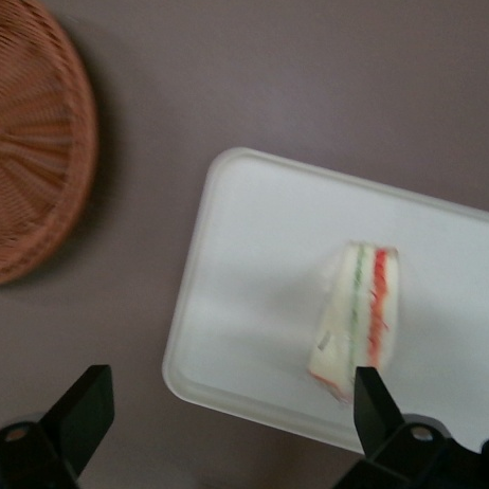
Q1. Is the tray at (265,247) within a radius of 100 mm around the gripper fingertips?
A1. no

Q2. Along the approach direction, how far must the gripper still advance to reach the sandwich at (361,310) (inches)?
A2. 9.3

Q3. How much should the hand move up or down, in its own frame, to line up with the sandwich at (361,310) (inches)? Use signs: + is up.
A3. -2.2

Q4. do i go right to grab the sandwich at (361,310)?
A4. yes

